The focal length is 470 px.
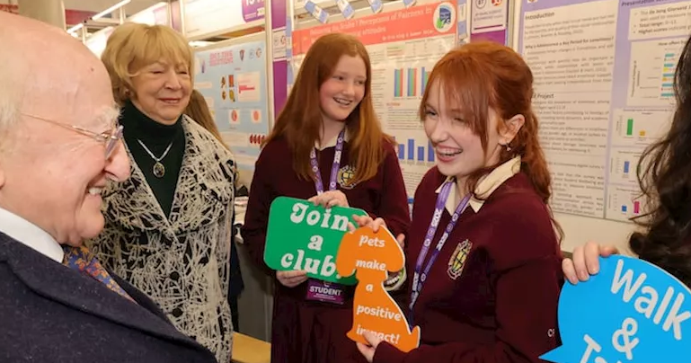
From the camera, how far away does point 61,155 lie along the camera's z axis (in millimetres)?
770

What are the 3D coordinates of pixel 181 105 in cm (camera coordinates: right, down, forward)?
(-60, -28, 170)

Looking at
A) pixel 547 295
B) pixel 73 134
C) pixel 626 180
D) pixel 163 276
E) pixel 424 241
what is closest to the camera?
pixel 73 134

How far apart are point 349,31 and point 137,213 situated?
77.9 inches

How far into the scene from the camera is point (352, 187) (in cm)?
189

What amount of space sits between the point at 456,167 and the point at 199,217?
904 millimetres

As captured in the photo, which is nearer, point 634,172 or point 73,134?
point 73,134

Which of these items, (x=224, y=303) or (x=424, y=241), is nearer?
(x=424, y=241)

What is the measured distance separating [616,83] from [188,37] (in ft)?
14.1

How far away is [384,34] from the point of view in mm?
2848

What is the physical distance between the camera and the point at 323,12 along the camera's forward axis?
127 inches

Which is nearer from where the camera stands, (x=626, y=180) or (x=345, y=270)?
(x=345, y=270)

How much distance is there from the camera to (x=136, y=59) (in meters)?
1.67

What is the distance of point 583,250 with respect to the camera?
0.91 meters

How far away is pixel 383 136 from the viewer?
2013mm

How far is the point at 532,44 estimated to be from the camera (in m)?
2.14

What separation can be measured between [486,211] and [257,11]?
3376 mm

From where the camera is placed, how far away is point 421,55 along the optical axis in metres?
2.65

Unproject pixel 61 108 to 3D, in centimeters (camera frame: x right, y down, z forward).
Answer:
(-46, -12, 76)

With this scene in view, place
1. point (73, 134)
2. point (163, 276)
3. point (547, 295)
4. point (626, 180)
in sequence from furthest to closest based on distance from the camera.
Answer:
point (626, 180) > point (163, 276) > point (547, 295) > point (73, 134)

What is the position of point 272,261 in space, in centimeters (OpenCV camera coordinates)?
(-25, 27, 167)

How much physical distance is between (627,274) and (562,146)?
1.42 metres

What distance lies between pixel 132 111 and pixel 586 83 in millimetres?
1809
